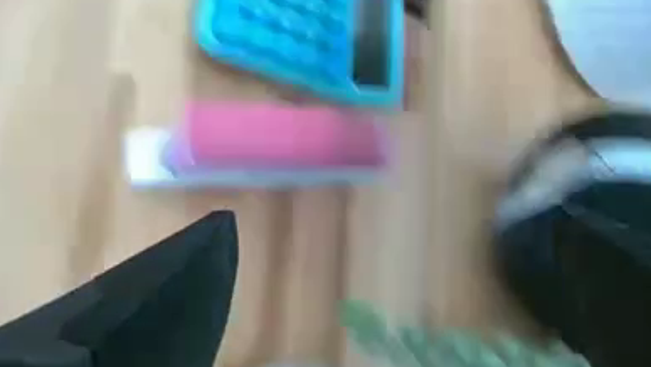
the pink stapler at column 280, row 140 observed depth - 27.1 centimetres
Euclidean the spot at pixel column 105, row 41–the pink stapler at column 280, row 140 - 11.8 centimetres
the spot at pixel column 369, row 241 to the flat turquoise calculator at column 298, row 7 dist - 17.1 centimetres
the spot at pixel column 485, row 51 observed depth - 26.4 centimetres
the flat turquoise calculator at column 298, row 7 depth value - 37.3 centimetres
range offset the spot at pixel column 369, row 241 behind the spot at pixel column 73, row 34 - 9.9 centimetres
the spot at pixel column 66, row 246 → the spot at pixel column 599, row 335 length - 25.4 centimetres
